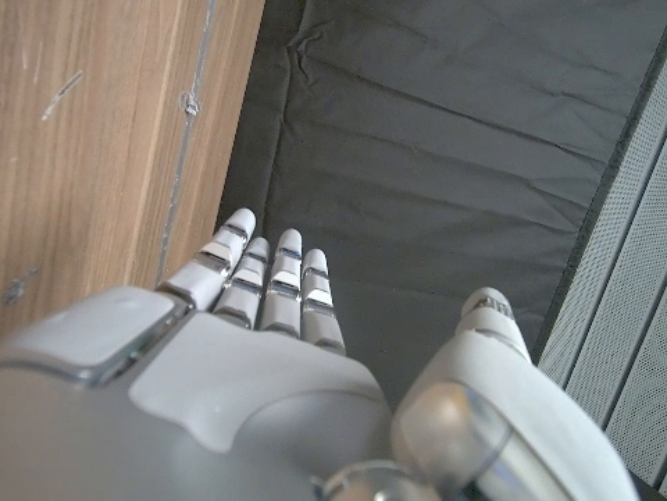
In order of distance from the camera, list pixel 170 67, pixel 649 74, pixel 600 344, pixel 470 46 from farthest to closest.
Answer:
pixel 600 344 > pixel 649 74 > pixel 470 46 > pixel 170 67

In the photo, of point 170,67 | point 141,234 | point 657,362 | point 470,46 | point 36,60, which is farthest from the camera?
point 657,362

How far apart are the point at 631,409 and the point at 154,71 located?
5.583 ft

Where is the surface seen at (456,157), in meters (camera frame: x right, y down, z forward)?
(0.267, -0.185, 0.695)

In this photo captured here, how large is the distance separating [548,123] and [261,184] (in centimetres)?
64.3

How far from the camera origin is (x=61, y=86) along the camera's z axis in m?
0.165

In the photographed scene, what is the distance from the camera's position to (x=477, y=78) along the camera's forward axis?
675mm

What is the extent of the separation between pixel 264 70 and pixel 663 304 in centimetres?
155.5

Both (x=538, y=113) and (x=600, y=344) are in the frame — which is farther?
(x=600, y=344)

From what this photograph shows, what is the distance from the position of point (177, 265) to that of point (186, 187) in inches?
4.25

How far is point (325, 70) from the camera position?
0.621 m

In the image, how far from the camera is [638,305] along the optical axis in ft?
4.111

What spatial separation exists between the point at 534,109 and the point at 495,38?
164 millimetres

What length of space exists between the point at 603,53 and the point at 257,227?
822 millimetres

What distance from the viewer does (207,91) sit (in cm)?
39.2

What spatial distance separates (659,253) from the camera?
48.78 inches

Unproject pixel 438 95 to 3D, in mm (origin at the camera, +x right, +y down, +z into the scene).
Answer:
(217, -298, 667)

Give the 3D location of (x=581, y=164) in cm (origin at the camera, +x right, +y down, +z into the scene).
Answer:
(57.2, -18.1, 74.7)

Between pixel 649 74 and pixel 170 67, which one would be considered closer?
pixel 170 67

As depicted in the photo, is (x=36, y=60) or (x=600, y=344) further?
(x=600, y=344)

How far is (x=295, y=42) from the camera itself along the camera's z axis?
0.604 metres

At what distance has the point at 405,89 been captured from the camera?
65.3 centimetres

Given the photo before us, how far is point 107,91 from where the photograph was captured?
0.203m
